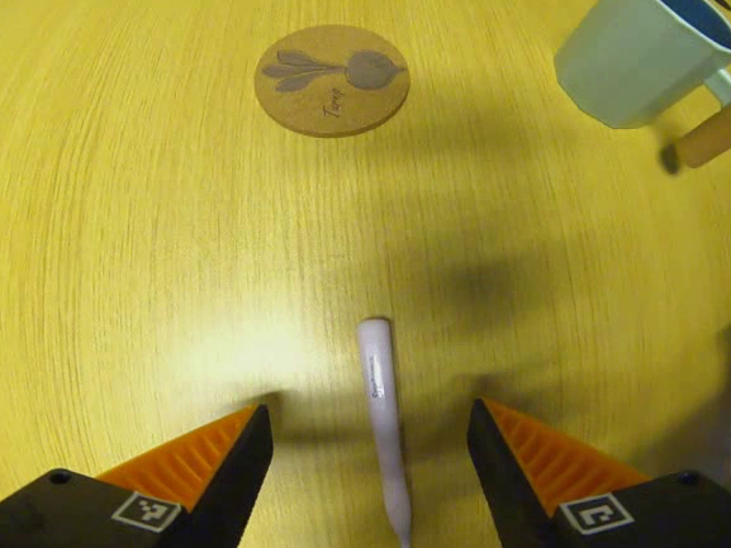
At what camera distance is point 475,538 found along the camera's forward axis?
0.161 metres

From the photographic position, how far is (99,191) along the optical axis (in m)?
0.173

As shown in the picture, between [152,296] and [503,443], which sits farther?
[152,296]

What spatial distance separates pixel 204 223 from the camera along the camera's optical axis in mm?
175

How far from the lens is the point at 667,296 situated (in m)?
0.186

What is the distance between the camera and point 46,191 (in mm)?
171

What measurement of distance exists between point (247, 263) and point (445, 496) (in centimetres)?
15.5

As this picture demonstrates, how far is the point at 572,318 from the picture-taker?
180mm

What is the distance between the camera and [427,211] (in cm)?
18.3

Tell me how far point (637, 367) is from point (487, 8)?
0.896 ft

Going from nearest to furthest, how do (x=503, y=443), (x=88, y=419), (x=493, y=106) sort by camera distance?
(x=503, y=443) → (x=88, y=419) → (x=493, y=106)

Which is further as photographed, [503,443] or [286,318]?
[286,318]

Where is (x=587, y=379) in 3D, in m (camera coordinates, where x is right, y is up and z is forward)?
(0.110, -0.062, 0.176)

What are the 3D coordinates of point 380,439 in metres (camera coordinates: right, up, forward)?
(0.006, -0.080, 0.160)

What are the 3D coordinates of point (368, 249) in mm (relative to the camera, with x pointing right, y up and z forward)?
(1, 12, 178)

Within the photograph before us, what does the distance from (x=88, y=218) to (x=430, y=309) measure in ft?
0.582

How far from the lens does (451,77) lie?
19.6 centimetres

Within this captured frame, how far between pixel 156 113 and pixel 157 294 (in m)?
0.110

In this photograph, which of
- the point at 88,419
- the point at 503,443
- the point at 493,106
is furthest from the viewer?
the point at 493,106

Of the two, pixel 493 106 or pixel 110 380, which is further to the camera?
pixel 493 106

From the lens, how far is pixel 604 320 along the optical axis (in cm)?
18.1

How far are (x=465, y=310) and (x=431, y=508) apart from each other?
0.365ft

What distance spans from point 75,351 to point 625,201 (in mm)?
305
